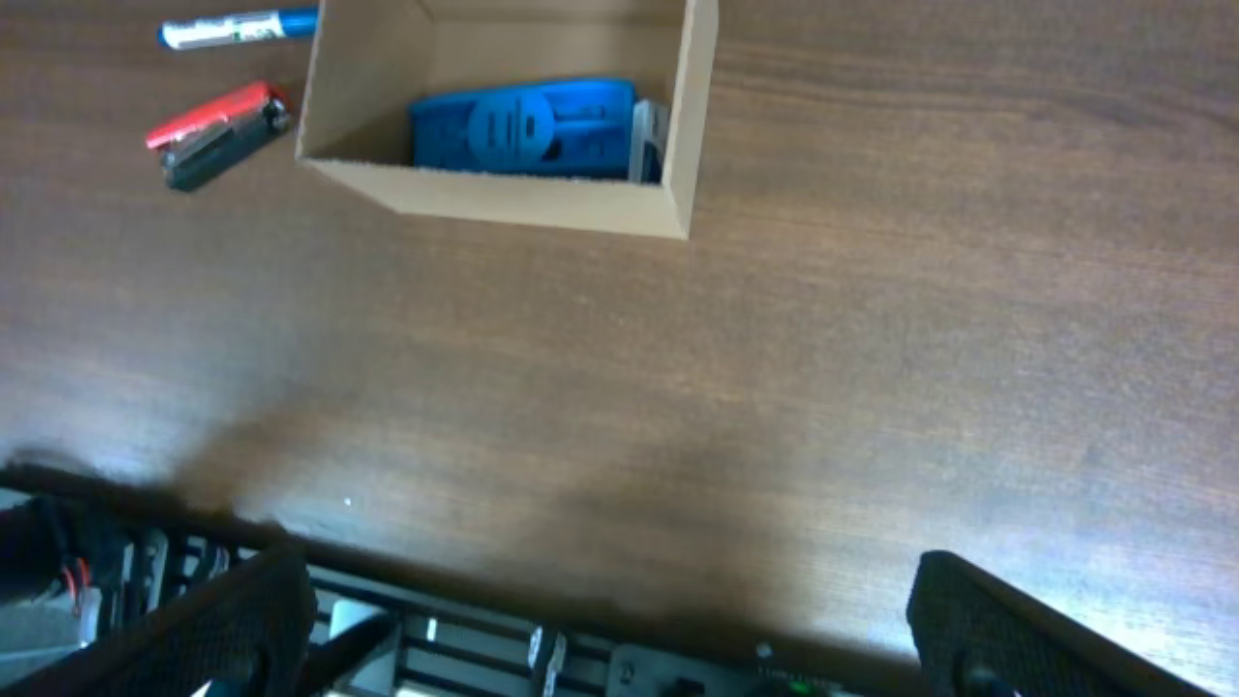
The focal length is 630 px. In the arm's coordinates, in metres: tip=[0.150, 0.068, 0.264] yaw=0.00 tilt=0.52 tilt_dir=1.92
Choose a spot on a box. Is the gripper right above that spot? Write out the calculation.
Box: at (401, 49)
Spot straight below the gripper: (707, 432)
Error right in the picture ≈ -0.188 m
Error up in the picture ≈ 0.236 m
Picture right, in the arm's axes = (cos(yaw), sin(yaw)) = (cos(0.00), sin(0.00)) = (1.000, 0.000)
Picture up, in the arm's axes = (-sin(yaw), cos(yaw)) = (0.000, 1.000)
Move = error right × picture right + error up × picture up = -0.188 × (1.000, 0.000) + 0.236 × (0.000, 1.000) = (-0.188, 0.236) m
Target = tip + move = (0.150, 0.068) + (-0.188, 0.236) = (-0.038, 0.304) m
Length of the move = √((-0.188)² + 0.236²) = 0.302 m
Lined up (within 0.02 m)? 0.302 ≥ 0.02, so no
